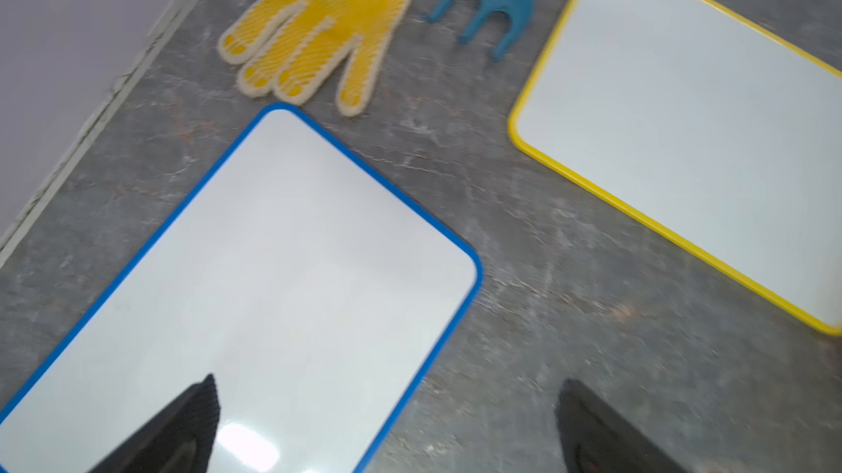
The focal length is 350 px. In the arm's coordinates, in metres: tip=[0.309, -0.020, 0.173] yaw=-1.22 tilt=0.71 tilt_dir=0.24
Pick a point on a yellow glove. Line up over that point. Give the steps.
Yellow glove: pixel (327, 4)
Spot straight below the gripper: (356, 335)
Offset right in the picture: about -0.027 m
Offset up in the picture: about 0.252 m
Picture right, in the arm's axes = (cos(yaw), sin(yaw)) = (cos(-1.22), sin(-1.22)) = (0.344, -0.939)
Picture up, in the arm's axes = (-sin(yaw), cos(yaw)) = (0.939, 0.344)
Move = offset right * picture right + offset up * picture up = -0.027 * (0.344, -0.939) + 0.252 * (0.939, 0.344) = (0.227, 0.112) m
New position = tip + move = (0.309, -0.020) + (0.227, 0.112) = (0.536, 0.092) m
Distance to move = sqrt(0.227^2 + 0.112^2) = 0.253 m
Lined up to begin with (within 0.02 m)? 0.253 >= 0.02, so no
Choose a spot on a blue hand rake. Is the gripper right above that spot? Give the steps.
Blue hand rake: pixel (494, 4)
Spot straight below the gripper: (356, 335)
Offset right in the picture: about 0.116 m
Offset up in the picture: about 0.254 m
Picture right, in the arm's axes = (cos(yaw), sin(yaw)) = (cos(-1.22), sin(-1.22)) = (0.344, -0.939)
Picture up, in the arm's axes = (-sin(yaw), cos(yaw)) = (0.939, 0.344)
Move = offset right * picture right + offset up * picture up = 0.116 * (0.344, -0.939) + 0.254 * (0.939, 0.344) = (0.278, -0.022) m
New position = tip + move = (0.309, -0.020) + (0.278, -0.022) = (0.587, -0.042) m
Distance to move = sqrt(0.278^2 + (-0.022)^2) = 0.279 m
Lined up (within 0.02 m)? 0.279 >= 0.02, so no
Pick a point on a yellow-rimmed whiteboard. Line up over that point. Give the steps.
Yellow-rimmed whiteboard: pixel (691, 132)
Spot straight below the gripper: (356, 335)
Offset right in the picture: about 0.278 m
Offset up in the picture: about 0.149 m
Picture right, in the arm's axes = (cos(yaw), sin(yaw)) = (cos(-1.22), sin(-1.22)) = (0.344, -0.939)
Picture up, in the arm's axes = (-sin(yaw), cos(yaw)) = (0.939, 0.344)
Move = offset right * picture right + offset up * picture up = 0.278 * (0.344, -0.939) + 0.149 * (0.939, 0.344) = (0.236, -0.210) m
New position = tip + move = (0.309, -0.020) + (0.236, -0.210) = (0.545, -0.230) m
Distance to move = sqrt(0.236^2 + (-0.210)^2) = 0.316 m
Lined up to begin with (within 0.02 m)? 0.316 >= 0.02, so no
